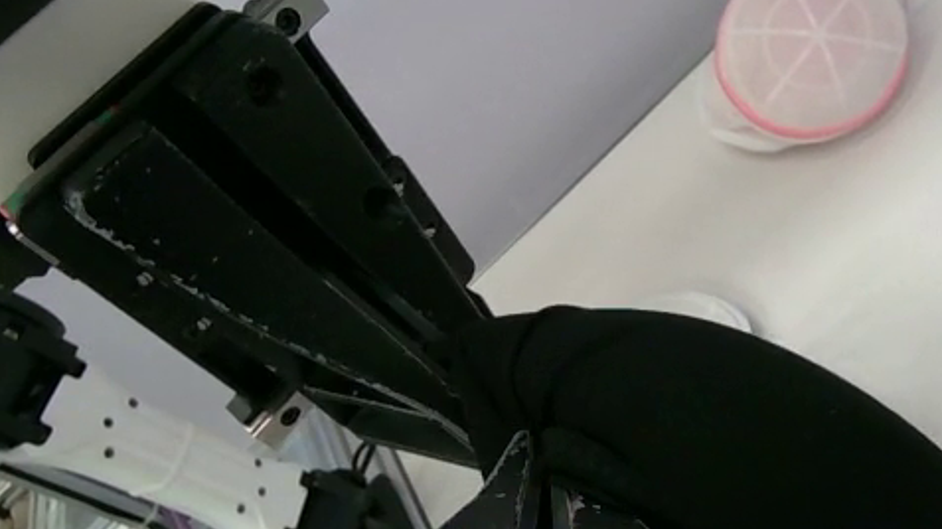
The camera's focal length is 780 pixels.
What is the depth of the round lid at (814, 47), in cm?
65.0
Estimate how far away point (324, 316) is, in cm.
16.3
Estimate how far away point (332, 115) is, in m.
0.16
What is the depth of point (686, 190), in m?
0.76
